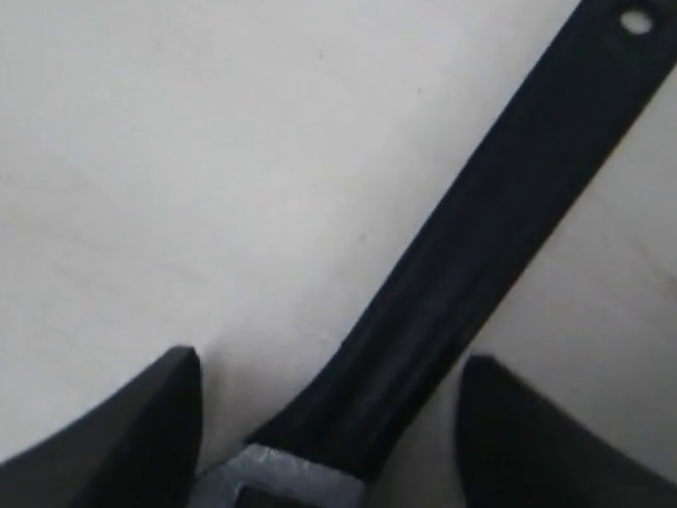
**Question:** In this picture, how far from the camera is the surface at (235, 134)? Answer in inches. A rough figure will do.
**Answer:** Approximately 6 in

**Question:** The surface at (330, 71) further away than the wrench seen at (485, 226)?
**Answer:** Yes

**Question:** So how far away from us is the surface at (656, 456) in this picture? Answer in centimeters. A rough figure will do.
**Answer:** Approximately 12 cm

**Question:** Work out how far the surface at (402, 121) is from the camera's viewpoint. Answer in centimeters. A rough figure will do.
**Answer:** Approximately 14 cm

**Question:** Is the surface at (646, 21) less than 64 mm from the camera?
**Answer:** No

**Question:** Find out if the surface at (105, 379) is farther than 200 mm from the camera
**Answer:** No

